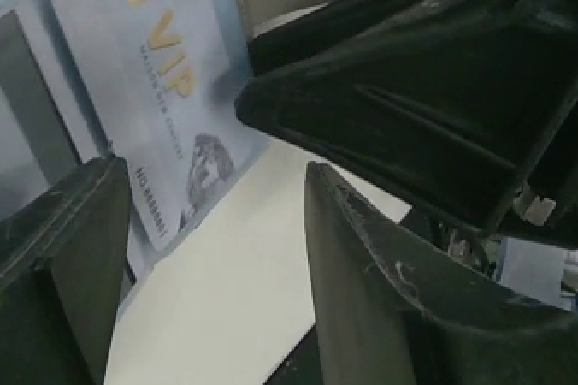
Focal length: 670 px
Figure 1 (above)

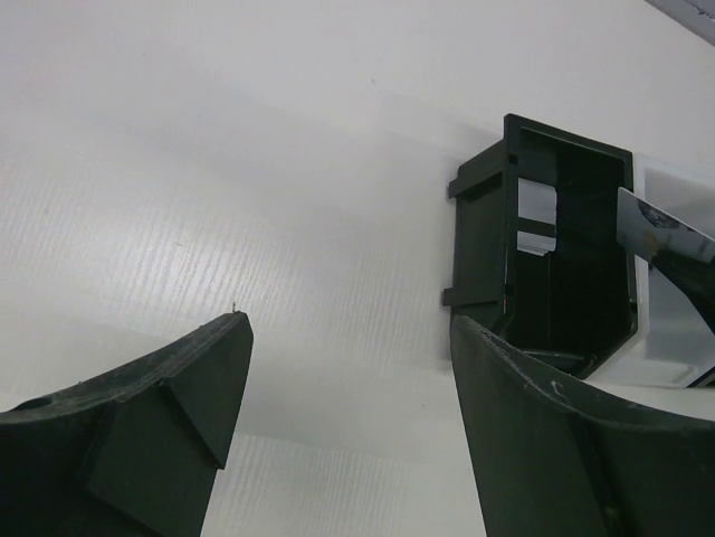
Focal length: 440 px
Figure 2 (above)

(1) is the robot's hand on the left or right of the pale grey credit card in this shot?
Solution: left
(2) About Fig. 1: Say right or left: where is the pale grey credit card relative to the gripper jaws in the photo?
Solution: left
